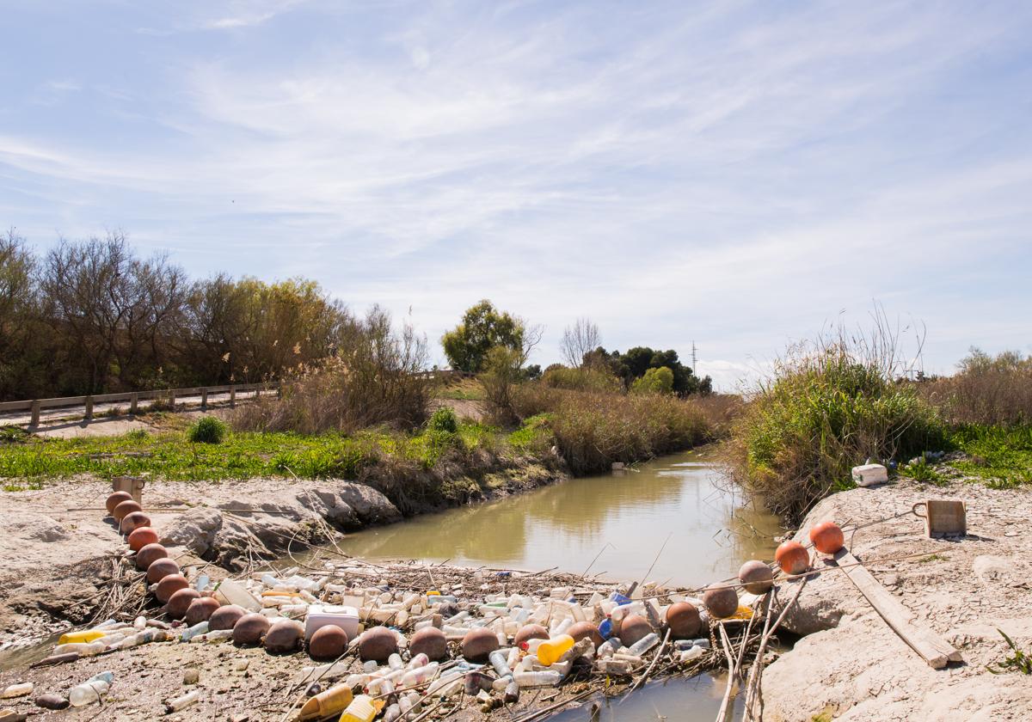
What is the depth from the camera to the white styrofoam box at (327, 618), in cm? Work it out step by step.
Opposite edges: (304, 622), (359, 623)
Physical size across the line of sight ≈ 39.8 cm
Apparent size = √((359 − 304)² + (623 − 622)²) = 55 px
Focal length ≈ 740 px
Depth = focal length × physical size / apparent size = 740 × 39.8 / 55 = 535.5 cm
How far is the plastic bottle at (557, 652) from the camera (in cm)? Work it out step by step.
Opposite edges: (536, 658), (574, 640)
Physical size across the line of sight ≈ 27.5 cm
Apparent size = √((574 − 536)² + (658 − 640)²) = 42 px
Depth = focal length × physical size / apparent size = 740 × 27.5 / 42 = 484.5 cm
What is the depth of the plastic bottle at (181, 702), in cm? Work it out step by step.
Opposite edges: (165, 709), (201, 694)
Physical size across the line of sight ≈ 22.7 cm
Apparent size = √((201 − 165)² + (709 − 694)²) = 39 px
Depth = focal length × physical size / apparent size = 740 × 22.7 / 39 = 430.7 cm
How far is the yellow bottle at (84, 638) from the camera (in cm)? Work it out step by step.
Opposite edges: (58, 640), (106, 634)
Physical size across the line of sight ≈ 36.2 cm
Apparent size = √((106 − 58)² + (640 − 634)²) = 48 px
Depth = focal length × physical size / apparent size = 740 × 36.2 / 48 = 558.1 cm
